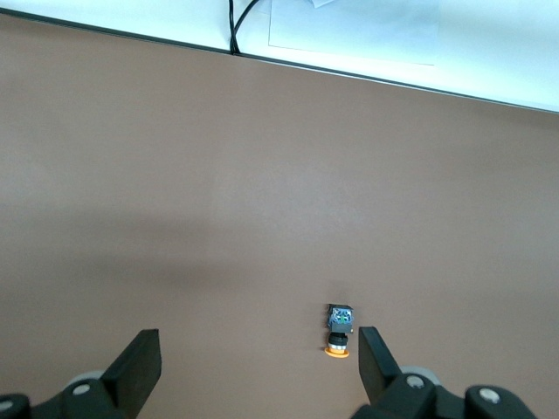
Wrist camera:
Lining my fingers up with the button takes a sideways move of 105mm right.
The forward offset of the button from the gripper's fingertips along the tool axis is 349mm.
